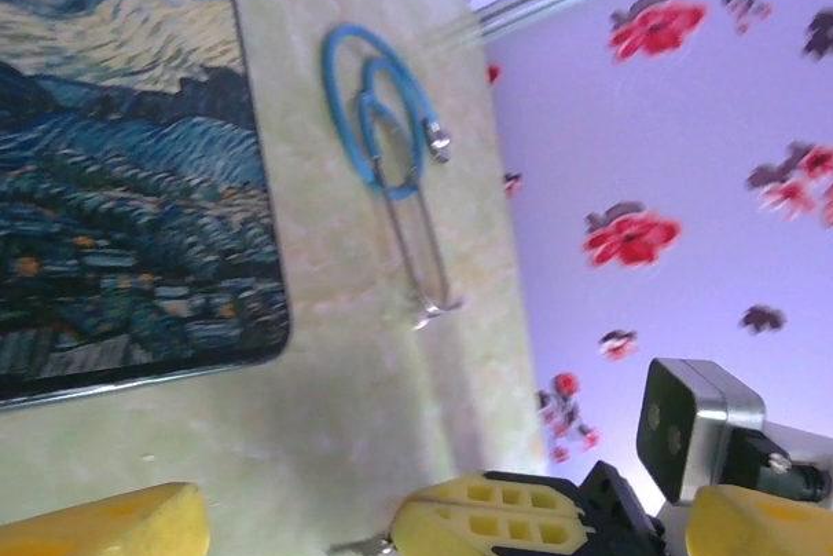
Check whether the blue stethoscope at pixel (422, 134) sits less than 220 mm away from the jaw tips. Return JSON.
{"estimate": false}
